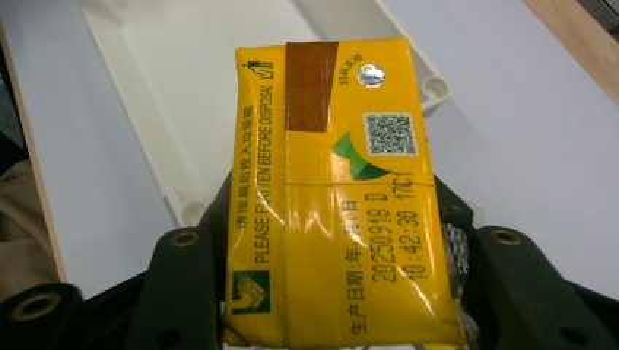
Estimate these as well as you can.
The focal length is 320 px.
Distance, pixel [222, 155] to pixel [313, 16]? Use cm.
16.7 cm
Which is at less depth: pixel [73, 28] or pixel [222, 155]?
pixel [222, 155]
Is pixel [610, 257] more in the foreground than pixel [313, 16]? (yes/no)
yes
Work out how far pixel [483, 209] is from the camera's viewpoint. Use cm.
26.3 cm
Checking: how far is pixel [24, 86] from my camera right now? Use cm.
30.4 cm
